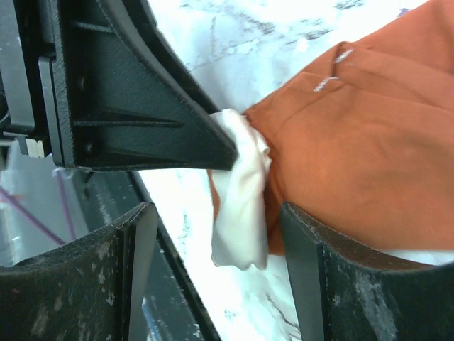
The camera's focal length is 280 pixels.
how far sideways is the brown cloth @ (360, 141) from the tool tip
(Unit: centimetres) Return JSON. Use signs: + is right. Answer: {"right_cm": 6.4}
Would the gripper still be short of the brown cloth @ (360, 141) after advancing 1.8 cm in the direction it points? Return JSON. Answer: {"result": false}
